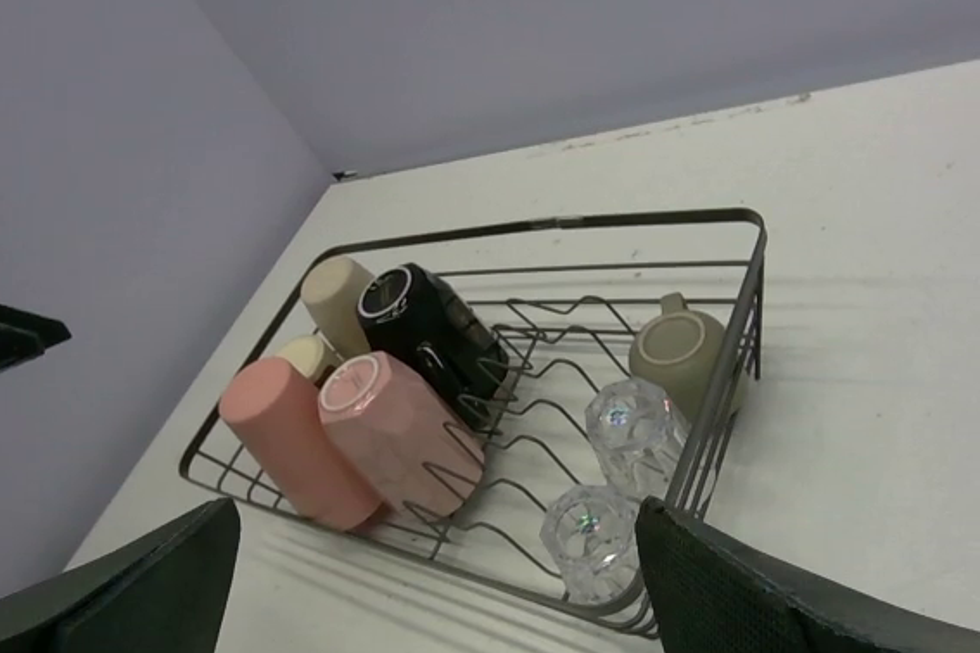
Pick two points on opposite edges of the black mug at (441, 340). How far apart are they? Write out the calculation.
True size ≈ 12.3 cm
Opposite edges: (370, 285), (499, 386)
Apparent size = √((499 − 370)² + (386 − 285)²) = 164 px
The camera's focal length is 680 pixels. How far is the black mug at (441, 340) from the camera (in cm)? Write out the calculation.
Distance = focal length × true size / apparent size = 680 × 12.3 / 164 = 51.0 cm
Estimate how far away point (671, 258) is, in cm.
53.7
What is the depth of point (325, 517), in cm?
50.3
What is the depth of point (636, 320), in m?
0.52
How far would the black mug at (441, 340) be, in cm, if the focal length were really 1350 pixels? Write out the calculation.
Distance = focal length × true size / apparent size = 1350 × 12.3 / 164 = 101.2 cm
